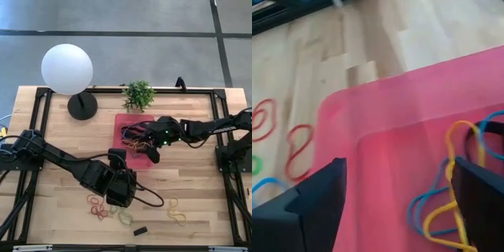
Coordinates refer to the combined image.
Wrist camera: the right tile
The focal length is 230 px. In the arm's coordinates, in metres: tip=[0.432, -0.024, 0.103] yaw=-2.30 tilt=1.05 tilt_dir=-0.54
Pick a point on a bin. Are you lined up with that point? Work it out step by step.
Bin: pixel (383, 174)
Where the gripper would land if it went straight down: (433, 224)
Offset right in the image ~ -0.042 m
Offset up in the image ~ 0.052 m
Image right, in the arm's axes = (cos(yaw), sin(yaw)) = (cos(-2.30), sin(-2.30)) = (-0.666, -0.746)
Image up, in the arm's axes = (-sin(yaw), cos(yaw)) = (0.746, -0.666)
Move = offset right * image right + offset up * image up = -0.042 * (-0.666, -0.746) + 0.052 * (0.746, -0.666) = (0.067, -0.003) m
New position = tip + move = (0.432, -0.024) + (0.067, -0.003) = (0.499, -0.027) m
Length of the move = sqrt(0.067**2 + (-0.003)**2) = 0.067 m
Lined up (within 0.02 m)? 0.067 >= 0.02, so no
